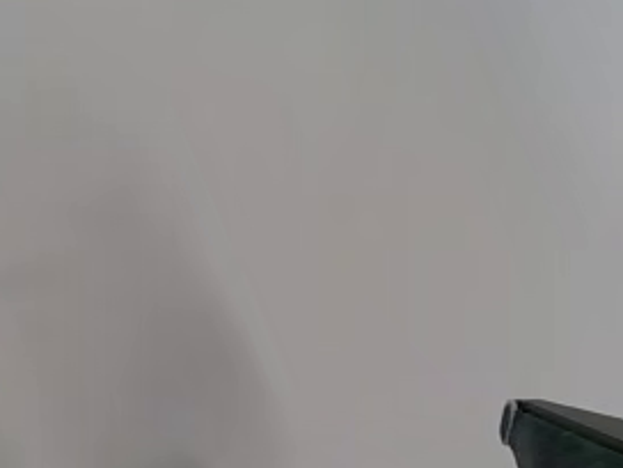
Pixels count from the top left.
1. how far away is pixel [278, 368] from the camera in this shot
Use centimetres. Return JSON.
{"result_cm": 15.7}
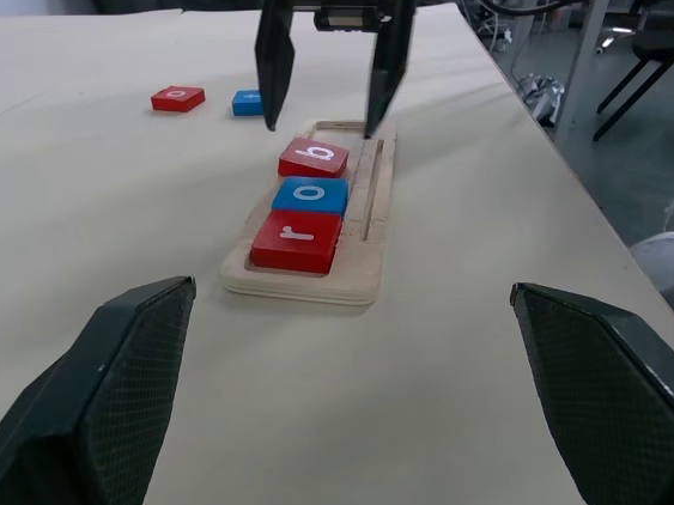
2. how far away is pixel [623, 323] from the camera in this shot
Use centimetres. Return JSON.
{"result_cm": 7.2}
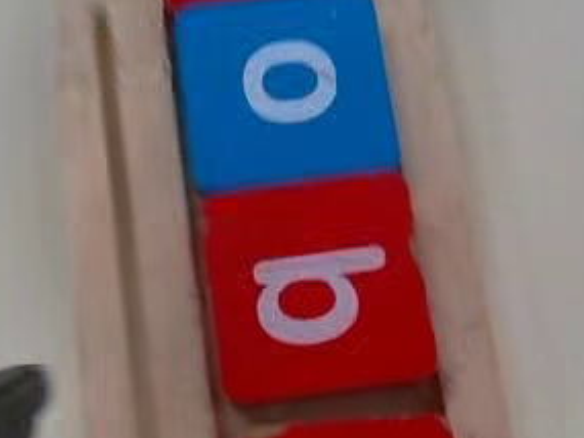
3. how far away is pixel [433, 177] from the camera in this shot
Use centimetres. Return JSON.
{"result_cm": 11.9}
